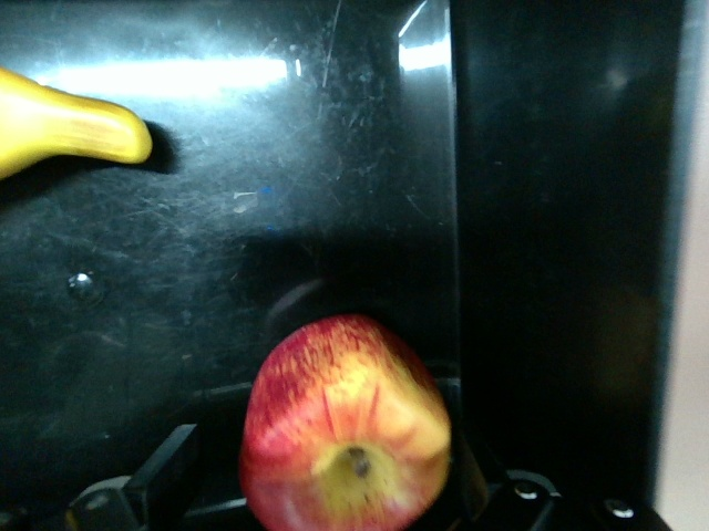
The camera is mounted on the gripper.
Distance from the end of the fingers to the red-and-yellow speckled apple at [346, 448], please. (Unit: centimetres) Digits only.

3.9

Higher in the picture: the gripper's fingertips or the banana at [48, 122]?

the banana at [48, 122]

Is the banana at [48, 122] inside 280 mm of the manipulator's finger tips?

yes

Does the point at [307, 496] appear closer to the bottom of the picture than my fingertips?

yes

